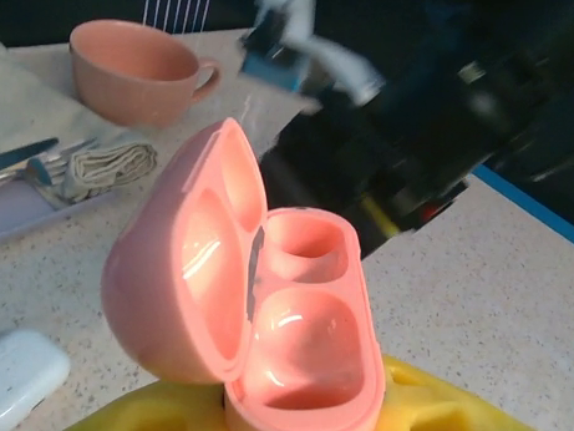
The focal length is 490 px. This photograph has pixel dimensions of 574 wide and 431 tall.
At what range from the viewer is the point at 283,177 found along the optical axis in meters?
0.201

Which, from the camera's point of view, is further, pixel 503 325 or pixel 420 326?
pixel 503 325

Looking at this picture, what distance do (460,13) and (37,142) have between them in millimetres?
348

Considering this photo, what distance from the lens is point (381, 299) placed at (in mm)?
423

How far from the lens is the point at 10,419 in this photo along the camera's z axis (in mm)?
245

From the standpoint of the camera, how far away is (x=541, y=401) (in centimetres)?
39.6

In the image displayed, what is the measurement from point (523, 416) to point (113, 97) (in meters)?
0.428

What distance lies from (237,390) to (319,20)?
0.837 m

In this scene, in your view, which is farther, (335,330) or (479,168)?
(479,168)

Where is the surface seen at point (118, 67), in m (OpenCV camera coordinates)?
(-0.171, -0.150, 0.490)

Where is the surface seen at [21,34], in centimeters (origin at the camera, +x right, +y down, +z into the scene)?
(-29.2, -19.9, 52.9)

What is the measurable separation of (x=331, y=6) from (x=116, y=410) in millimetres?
821

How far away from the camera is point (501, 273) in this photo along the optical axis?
1.690 feet

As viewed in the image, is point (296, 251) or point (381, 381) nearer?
point (381, 381)

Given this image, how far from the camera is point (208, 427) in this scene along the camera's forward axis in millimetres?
65

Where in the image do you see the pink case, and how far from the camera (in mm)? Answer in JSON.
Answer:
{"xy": [298, 336], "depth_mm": 73}

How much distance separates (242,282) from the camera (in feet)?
0.243

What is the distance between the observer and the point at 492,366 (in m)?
0.407
